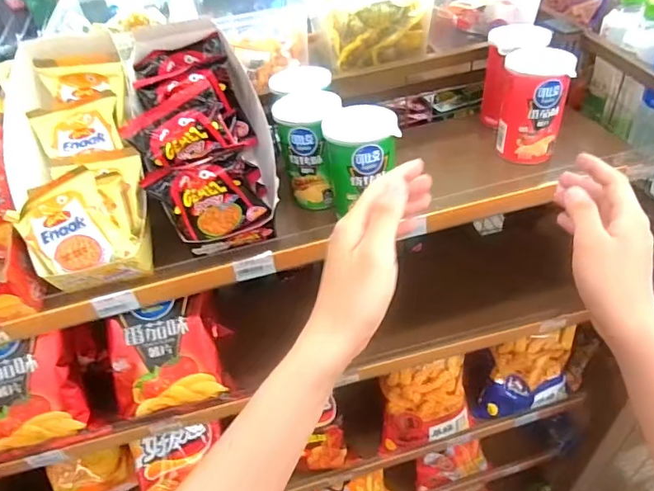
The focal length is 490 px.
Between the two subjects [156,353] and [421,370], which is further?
[421,370]

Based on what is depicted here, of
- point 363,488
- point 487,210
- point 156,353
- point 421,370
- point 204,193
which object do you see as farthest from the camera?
point 363,488

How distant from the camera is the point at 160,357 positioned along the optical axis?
24.36 inches

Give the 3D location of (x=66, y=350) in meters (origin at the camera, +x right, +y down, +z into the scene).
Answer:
(-0.331, 0.133, 0.620)

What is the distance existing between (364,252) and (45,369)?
491 mm

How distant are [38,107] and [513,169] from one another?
0.59 m

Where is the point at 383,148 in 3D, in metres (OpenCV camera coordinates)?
(0.055, -0.093, 0.473)

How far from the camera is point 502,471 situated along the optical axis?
103.1 centimetres

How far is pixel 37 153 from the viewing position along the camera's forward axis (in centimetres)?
55.4

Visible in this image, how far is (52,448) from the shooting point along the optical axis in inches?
25.20

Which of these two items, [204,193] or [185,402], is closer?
[204,193]

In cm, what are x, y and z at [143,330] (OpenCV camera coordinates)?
(-23.2, 10.8, 61.7)

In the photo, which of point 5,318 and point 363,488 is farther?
point 363,488

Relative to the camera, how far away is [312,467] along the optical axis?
30.31 inches

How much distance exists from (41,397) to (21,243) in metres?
0.23

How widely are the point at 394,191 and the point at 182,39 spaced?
13.38 inches

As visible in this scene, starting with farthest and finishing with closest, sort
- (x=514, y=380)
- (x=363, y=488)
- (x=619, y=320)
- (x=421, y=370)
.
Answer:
(x=363, y=488) > (x=514, y=380) > (x=421, y=370) > (x=619, y=320)

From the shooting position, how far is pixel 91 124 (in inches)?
21.95

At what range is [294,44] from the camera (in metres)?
0.72

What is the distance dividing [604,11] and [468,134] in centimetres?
24.7

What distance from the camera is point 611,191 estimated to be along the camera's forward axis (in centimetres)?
40.9

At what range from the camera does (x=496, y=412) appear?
0.82 metres

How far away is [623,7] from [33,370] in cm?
90.2
